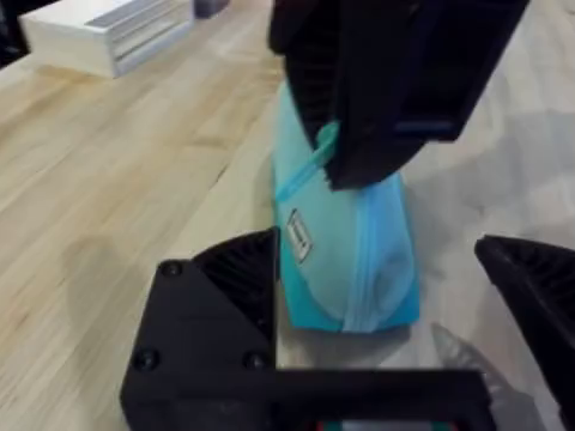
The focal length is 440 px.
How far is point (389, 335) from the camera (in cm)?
26.1
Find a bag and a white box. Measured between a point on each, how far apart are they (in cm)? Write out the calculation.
Bag: at (351, 256), depth ≈ 20.9 cm
White box: at (112, 28), depth ≈ 50.0 cm
Difference in the image plane ≈ 32.9 cm
Depth difference = 50.0 - 20.9 = 29.1 cm
Straight-line distance = sqrt(difference in the image plane^2 + depth difference^2) = sqrt(32.9^2 + 29.1^2) = 43.9 cm
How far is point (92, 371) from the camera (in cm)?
23.4
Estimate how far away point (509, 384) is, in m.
0.239
